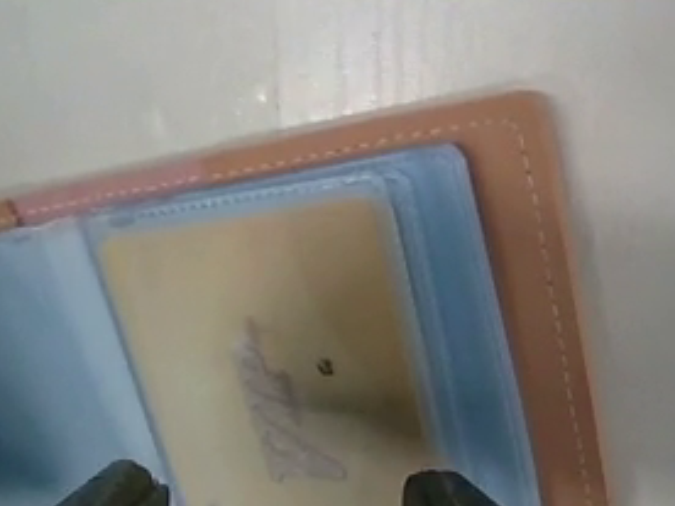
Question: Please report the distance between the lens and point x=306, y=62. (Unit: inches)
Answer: It's roughly 6.2 inches from the lens.

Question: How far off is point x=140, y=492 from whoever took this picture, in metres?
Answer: I'd say 0.127 metres.

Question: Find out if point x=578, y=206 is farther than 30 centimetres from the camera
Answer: no

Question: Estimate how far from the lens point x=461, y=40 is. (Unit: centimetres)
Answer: 14.9 centimetres.

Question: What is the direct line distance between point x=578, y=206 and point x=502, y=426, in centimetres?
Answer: ~3.9 centimetres

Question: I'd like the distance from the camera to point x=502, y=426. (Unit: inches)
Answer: The depth is 6.4 inches.

